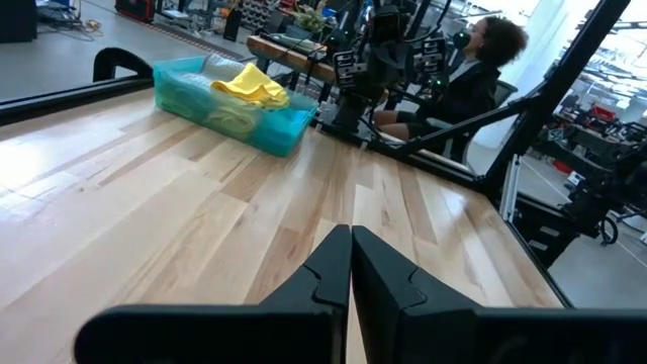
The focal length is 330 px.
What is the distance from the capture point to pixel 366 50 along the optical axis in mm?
625

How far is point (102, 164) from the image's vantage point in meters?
0.367

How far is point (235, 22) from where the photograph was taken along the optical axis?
530.0cm

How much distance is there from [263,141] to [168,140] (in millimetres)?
144

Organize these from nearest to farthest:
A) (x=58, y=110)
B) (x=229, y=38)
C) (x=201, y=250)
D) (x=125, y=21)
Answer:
(x=201, y=250) → (x=58, y=110) → (x=125, y=21) → (x=229, y=38)

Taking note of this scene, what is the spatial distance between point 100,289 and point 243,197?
0.626ft

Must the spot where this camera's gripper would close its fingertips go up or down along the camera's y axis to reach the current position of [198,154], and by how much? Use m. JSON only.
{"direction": "up", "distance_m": 0.063}

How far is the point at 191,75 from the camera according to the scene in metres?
0.610

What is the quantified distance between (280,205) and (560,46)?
4461mm

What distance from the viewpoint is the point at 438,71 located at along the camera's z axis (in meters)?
0.549

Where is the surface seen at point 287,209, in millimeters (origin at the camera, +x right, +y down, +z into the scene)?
(-49, 32, 424)

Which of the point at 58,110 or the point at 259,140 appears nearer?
the point at 58,110

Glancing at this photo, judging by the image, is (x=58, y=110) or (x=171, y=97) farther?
(x=171, y=97)

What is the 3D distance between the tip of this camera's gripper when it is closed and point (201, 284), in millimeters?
216

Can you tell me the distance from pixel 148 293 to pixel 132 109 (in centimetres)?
36.0

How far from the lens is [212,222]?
0.351 metres

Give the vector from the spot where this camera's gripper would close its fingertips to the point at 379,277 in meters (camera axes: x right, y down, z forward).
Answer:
(0.001, 0.000, -0.040)

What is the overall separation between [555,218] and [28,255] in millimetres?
932

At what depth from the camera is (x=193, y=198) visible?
1.226 ft

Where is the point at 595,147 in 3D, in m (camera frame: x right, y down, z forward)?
(0.611, -0.087, 0.732)

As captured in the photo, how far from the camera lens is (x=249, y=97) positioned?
53.5cm

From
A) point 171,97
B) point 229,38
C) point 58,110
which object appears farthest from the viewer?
point 229,38

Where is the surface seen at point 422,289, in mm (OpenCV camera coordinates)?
(19, 20, 63)

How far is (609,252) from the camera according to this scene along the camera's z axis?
10.152 ft

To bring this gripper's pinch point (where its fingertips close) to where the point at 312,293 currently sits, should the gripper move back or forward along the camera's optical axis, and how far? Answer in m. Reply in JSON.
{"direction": "back", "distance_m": 0.048}

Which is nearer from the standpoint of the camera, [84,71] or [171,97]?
[171,97]

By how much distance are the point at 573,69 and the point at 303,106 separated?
1.737 feet
